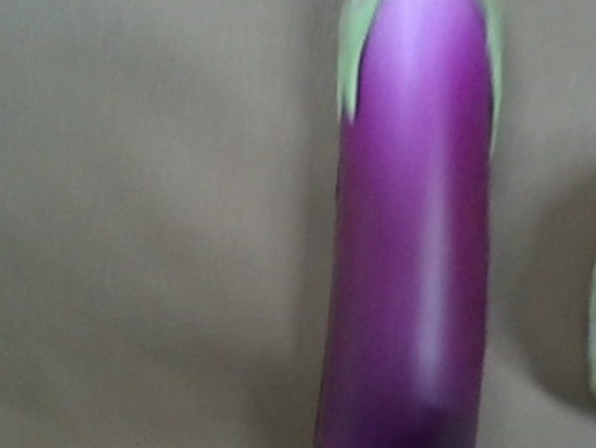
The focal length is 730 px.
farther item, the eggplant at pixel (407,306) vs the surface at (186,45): The surface at (186,45).
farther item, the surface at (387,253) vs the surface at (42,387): The surface at (42,387).
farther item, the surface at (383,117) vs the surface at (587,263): The surface at (587,263).
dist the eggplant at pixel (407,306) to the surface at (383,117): 3.9 cm.
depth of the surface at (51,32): 19.3 cm.
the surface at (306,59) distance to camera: 18.9 cm.
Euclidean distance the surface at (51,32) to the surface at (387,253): 10.6 cm.
